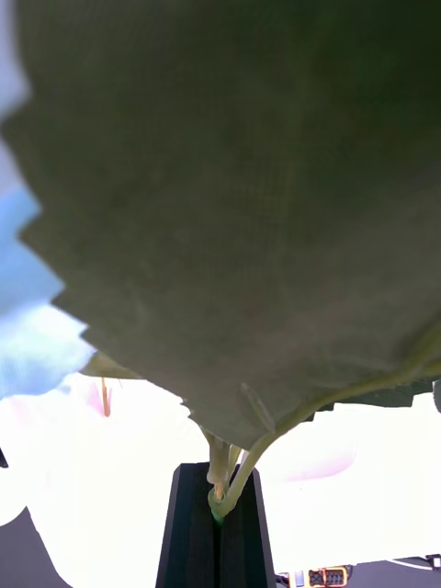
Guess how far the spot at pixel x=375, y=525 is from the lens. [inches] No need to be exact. 15 inches
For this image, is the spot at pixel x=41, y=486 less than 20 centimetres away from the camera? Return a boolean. false
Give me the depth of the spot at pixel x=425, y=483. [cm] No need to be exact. 36 centimetres
